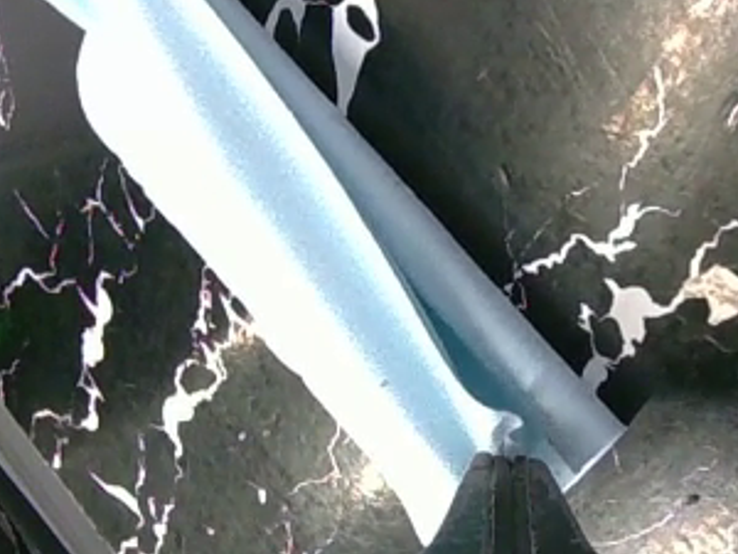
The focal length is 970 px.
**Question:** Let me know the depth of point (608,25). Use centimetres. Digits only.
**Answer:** 13.3

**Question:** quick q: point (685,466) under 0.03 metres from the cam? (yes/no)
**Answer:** no

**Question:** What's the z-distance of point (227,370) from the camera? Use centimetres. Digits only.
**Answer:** 25.8

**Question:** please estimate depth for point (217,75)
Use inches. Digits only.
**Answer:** 7.7

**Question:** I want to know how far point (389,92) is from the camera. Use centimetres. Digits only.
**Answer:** 17.0

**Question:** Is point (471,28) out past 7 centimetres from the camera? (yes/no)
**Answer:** yes

